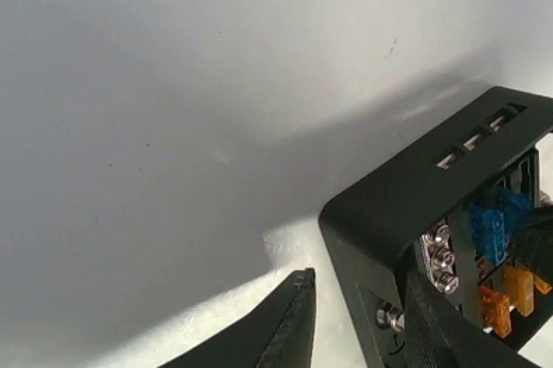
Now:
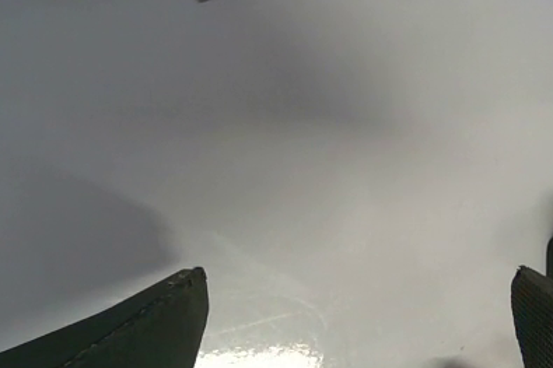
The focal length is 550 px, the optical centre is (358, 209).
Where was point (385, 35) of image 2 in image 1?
out of view
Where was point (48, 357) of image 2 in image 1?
on the gripper
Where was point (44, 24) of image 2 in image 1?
out of view
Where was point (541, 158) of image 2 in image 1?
[259, 91]
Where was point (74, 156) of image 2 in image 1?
out of view
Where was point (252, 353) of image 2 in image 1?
out of view
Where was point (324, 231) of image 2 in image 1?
out of view
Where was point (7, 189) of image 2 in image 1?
out of view
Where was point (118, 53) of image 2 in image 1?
out of view
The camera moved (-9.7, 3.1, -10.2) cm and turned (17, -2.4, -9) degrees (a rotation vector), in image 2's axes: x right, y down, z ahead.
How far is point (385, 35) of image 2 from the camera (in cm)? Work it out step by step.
In image 1: out of view, so can't triangulate
Depth by eye ≈ 18.1 cm
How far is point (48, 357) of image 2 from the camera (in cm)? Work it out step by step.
In image 1: it moves with the camera, so can't triangulate
Depth by eye ≈ 8.5 cm
